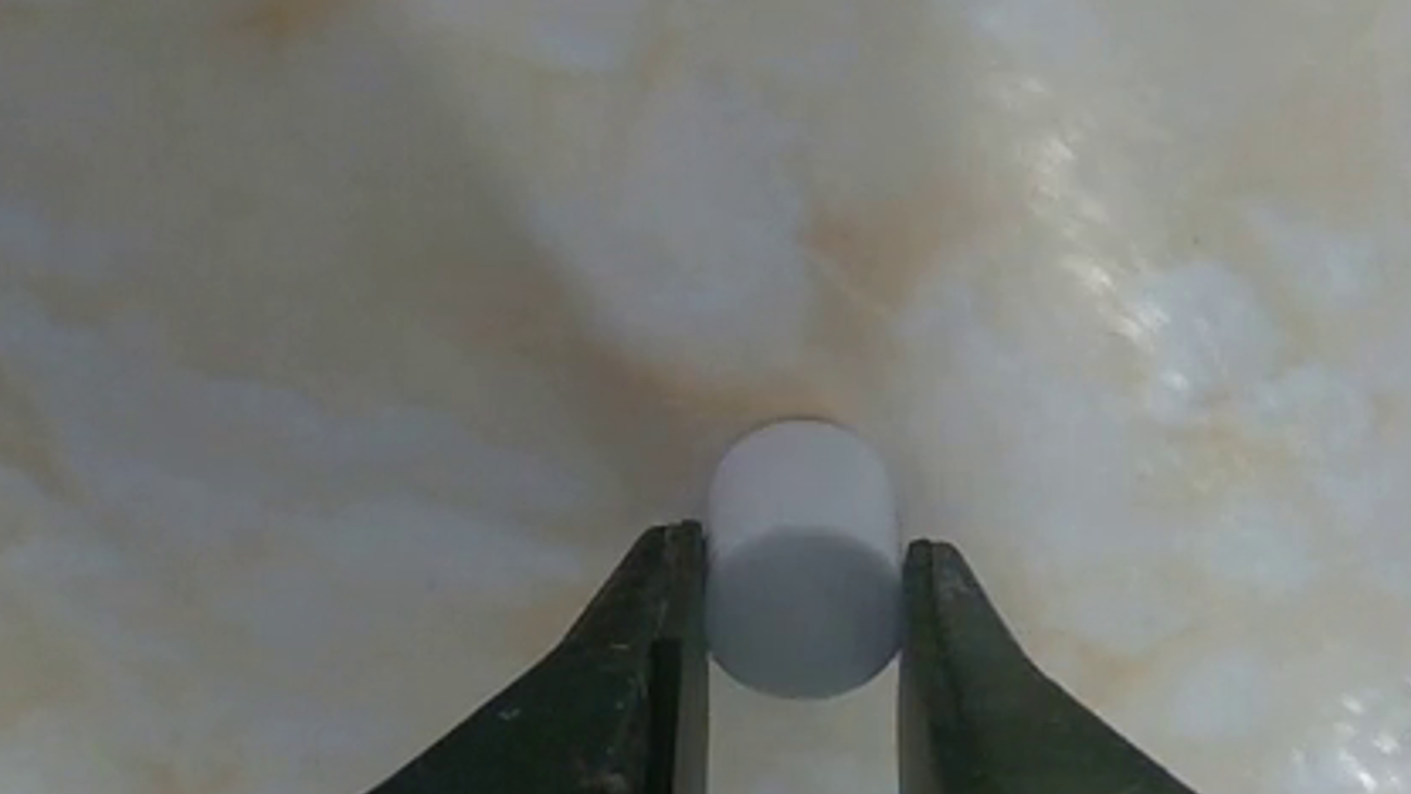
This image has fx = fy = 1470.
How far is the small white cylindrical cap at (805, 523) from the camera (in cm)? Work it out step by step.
Physical span ≈ 2.7 cm
Endpoints: (805, 422), (805, 697)
Span in the image = 697 − 422 = 275 px
Depth = focal length × physical span ÷ span in the image = 1470 × 2.7 ÷ 275 = 14.4 cm
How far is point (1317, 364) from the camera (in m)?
0.15
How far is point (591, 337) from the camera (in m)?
0.15
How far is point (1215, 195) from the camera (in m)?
0.14
